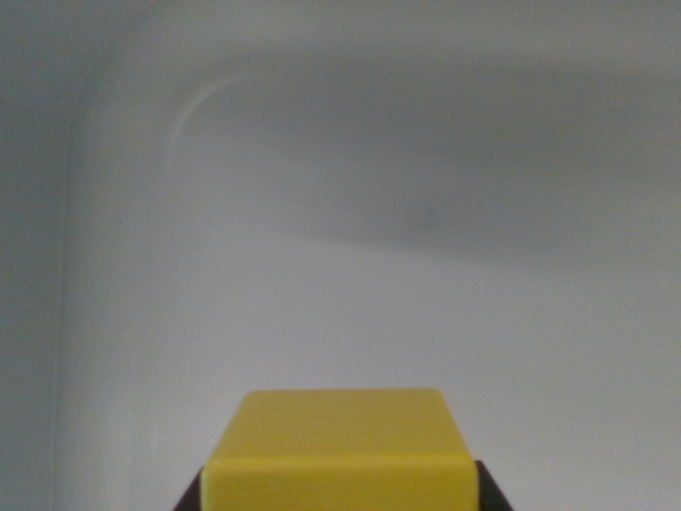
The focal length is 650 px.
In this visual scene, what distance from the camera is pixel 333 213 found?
0.277 m

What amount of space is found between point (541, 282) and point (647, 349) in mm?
53

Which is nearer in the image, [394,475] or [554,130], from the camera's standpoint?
[394,475]

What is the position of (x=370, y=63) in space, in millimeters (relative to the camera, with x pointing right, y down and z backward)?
(11, -83, -273)

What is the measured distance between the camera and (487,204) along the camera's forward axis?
0.276 metres

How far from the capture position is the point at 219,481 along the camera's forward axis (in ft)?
0.336

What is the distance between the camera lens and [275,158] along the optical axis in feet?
0.905

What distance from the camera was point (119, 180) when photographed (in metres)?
0.274

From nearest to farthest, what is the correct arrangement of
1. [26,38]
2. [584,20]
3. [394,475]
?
1. [394,475]
2. [26,38]
3. [584,20]

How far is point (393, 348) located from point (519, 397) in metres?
0.058

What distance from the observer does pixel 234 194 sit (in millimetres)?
277

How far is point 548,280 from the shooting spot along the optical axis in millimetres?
278

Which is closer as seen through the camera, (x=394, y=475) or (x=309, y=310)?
(x=394, y=475)

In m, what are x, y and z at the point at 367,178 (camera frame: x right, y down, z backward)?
(0.010, -0.036, -0.276)

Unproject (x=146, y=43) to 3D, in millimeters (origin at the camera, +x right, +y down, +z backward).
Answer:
(-81, -90, -268)

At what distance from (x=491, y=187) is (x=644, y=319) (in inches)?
3.39

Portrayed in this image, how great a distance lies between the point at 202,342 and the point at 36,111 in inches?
4.40

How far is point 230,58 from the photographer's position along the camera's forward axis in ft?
0.895

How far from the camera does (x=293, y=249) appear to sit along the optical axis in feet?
0.913

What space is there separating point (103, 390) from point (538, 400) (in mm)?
186

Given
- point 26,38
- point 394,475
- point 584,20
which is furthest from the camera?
point 584,20

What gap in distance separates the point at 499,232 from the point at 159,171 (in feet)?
0.481

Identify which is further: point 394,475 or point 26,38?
point 26,38
